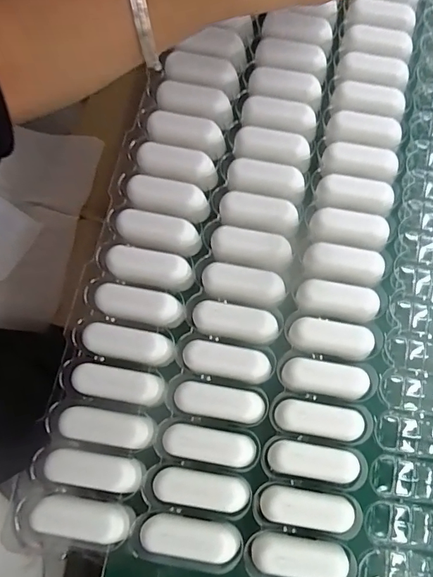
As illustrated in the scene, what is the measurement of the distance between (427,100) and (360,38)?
0.082 m

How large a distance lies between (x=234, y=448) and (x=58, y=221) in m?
0.604

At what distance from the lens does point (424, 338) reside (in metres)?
0.306

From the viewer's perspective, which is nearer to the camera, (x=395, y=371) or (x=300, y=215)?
(x=395, y=371)

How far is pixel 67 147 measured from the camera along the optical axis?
2.811 ft

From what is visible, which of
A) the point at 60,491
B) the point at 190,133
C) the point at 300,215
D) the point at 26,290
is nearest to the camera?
the point at 60,491

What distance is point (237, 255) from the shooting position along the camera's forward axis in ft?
1.105

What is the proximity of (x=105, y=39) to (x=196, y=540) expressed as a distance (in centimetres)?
33.7

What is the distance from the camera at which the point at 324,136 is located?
361 mm

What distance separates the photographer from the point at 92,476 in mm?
285

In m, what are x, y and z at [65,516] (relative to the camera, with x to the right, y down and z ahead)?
(-0.095, 0.151, 0.278)

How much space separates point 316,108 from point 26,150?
65.0 cm

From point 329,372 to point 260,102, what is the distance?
0.239 meters

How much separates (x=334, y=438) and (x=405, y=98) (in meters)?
0.298

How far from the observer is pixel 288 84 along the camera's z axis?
0.381 meters

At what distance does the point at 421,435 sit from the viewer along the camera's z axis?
28.3 cm

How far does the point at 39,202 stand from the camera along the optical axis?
32.24 inches

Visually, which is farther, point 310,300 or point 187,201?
point 187,201

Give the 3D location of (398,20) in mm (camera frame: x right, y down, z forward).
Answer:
(171, -241, 391)

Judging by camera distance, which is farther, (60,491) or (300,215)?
(300,215)

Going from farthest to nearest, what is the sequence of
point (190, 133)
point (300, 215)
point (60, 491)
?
point (190, 133), point (300, 215), point (60, 491)

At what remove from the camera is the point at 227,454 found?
0.277 m

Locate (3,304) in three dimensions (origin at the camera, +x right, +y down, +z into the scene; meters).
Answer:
(-0.287, 0.031, 0.655)
